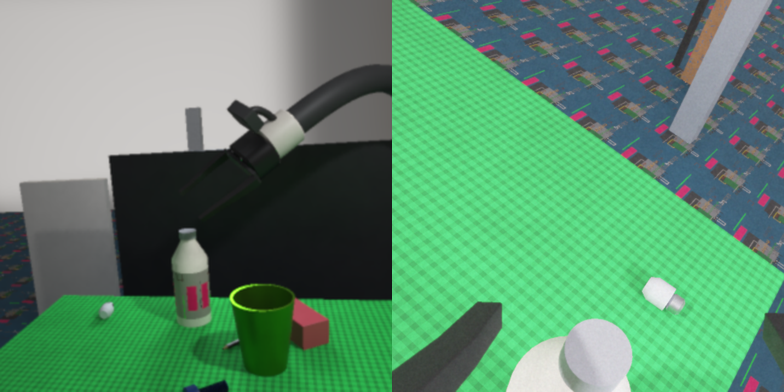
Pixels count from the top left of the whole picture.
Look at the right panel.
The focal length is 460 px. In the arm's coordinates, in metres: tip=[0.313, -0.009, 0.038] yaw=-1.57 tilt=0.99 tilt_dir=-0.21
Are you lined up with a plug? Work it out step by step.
Plug: at (663, 296)
Where the gripper would land if lowered straight down: (599, 370)
Offset right in the picture: about 0.088 m
Offset up in the picture: about 0.146 m
Picture right, in the arm's axes = (cos(yaw), sin(yaw)) = (cos(-1.57), sin(-1.57)) = (0.001, -1.000)
Picture up, in the arm's axes = (-sin(yaw), cos(yaw)) = (1.000, 0.001)
Move = offset right * picture right + offset up * picture up = 0.088 * (0.001, -1.000) + 0.146 * (1.000, 0.001) = (0.146, -0.088) m
Target = tip + move = (0.313, -0.009) + (0.146, -0.088) = (0.459, -0.097) m
Length of the move = sqrt(0.146^2 + (-0.088)^2) = 0.170 m
Lined up (within 0.02 m)? 0.170 >= 0.02, so no
